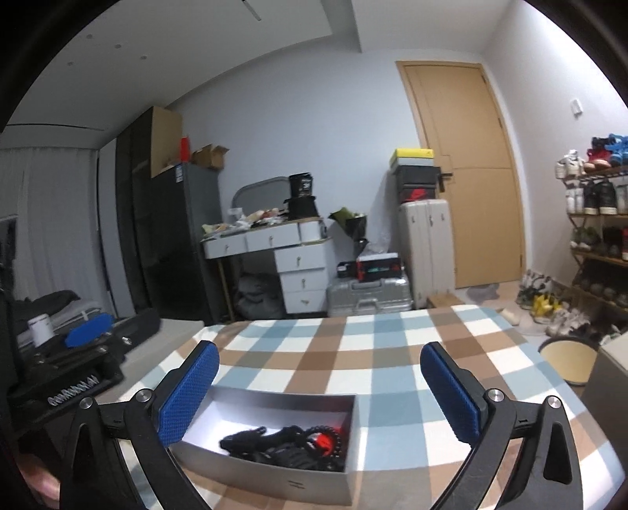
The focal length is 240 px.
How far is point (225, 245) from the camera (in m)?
1.688
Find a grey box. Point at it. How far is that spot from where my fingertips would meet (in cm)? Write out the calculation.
Where the fingertips would meet: pixel (323, 339), depth: about 12.9 cm
Grey box: pixel (387, 294), depth: about 126.4 cm
Ahead = object depth - fingertip depth = 126.4 - 12.9 = 113.5 cm
Right of the fingertips: about 35.3 cm
Down from the fingertips: about 8.2 cm
Distance = sqrt(ahead^2 + right^2 + down^2) = sqrt(113.5^2 + 35.3^2 + 8.2^2) = 119.1 cm
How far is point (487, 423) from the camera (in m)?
0.052
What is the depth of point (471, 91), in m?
1.411
